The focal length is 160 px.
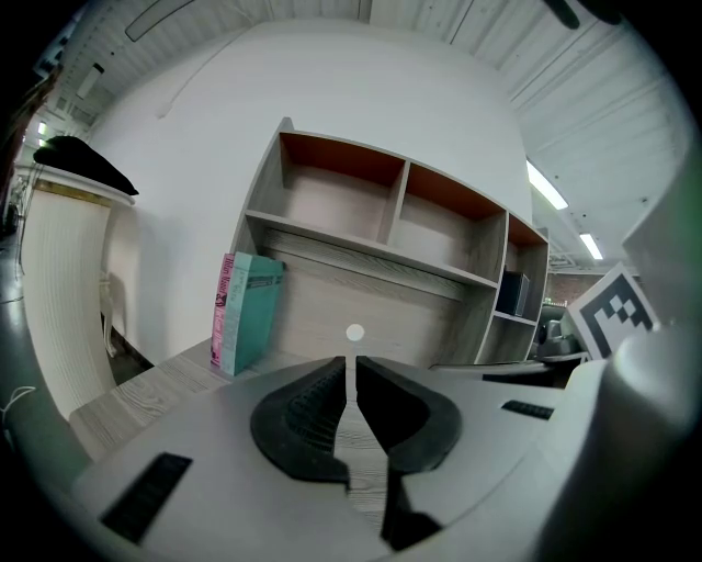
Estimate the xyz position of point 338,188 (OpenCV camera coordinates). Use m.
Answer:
(-0.032, -0.253, 0.433)

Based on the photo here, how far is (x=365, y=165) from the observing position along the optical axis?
0.365 meters

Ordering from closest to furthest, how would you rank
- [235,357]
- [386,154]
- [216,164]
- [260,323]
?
1. [235,357]
2. [386,154]
3. [260,323]
4. [216,164]

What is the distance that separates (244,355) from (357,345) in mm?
290

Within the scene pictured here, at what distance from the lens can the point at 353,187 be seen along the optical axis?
435 millimetres

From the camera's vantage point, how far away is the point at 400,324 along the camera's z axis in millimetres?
455

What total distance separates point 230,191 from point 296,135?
0.285m

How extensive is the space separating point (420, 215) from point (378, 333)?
0.361m

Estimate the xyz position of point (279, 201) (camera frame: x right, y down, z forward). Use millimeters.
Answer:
(-196, -212, 415)

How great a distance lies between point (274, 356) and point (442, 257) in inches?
21.75

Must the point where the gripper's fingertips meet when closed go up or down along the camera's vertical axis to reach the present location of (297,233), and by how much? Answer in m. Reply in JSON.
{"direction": "up", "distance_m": 0.160}

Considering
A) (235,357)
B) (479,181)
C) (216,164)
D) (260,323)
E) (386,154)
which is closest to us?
(235,357)

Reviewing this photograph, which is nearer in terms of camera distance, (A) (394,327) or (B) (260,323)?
(B) (260,323)

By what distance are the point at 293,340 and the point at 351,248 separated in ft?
0.994

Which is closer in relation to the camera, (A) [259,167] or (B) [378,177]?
(A) [259,167]

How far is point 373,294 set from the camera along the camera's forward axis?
0.447m

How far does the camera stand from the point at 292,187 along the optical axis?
16.78 inches

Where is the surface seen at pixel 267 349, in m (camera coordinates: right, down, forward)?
(-0.231, 0.201, 0.414)

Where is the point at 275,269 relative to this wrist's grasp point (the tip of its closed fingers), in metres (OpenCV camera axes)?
(-0.187, -0.074, 0.271)

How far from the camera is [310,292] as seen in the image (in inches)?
17.27

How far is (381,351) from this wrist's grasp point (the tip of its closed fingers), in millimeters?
390

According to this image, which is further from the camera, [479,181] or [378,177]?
[479,181]

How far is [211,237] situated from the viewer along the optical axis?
0.421 m

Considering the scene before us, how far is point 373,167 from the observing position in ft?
1.203

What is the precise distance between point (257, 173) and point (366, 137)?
363mm

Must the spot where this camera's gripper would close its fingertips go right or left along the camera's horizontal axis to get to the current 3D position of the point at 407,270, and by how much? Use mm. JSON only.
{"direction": "right", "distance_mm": 147}

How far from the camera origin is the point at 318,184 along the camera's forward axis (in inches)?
16.92
